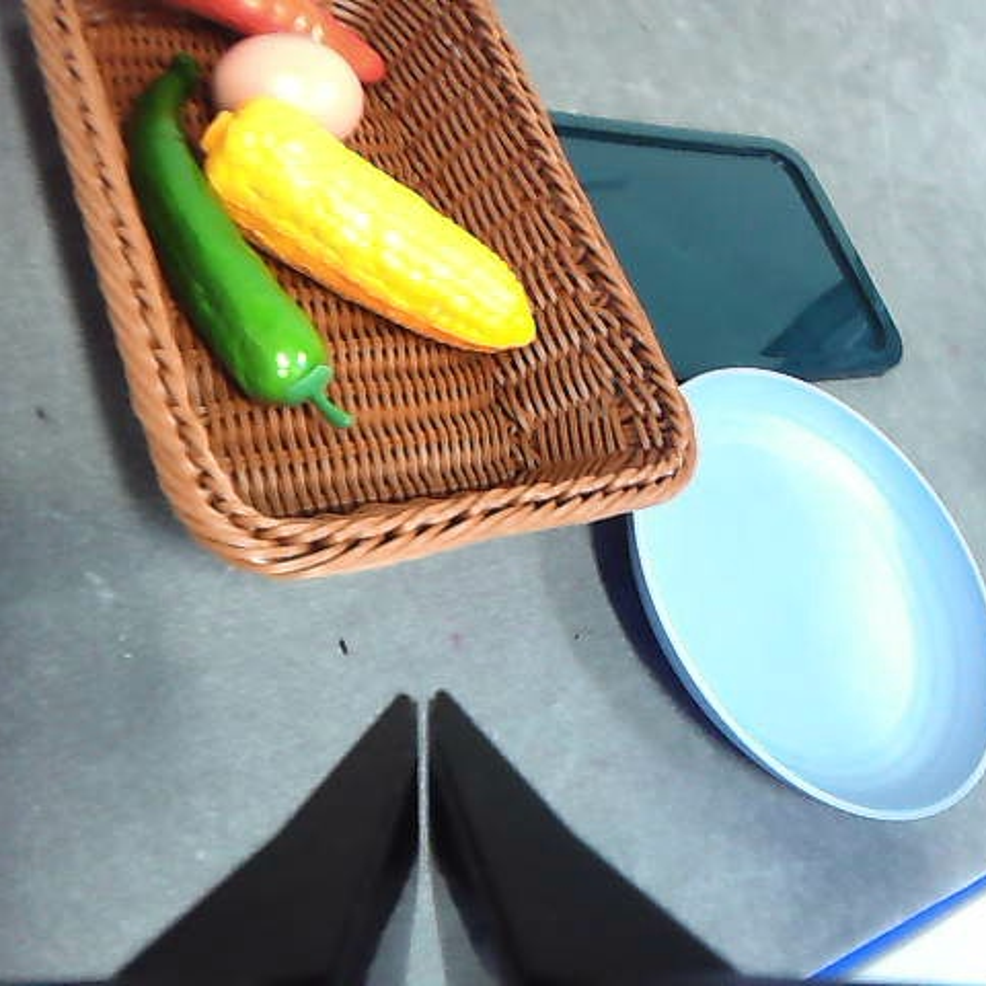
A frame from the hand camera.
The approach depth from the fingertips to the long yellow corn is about 236 millimetres.
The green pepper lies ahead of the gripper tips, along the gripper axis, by 210 millimetres.
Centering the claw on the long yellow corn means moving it 21 millimetres to the left and 45 millimetres up.
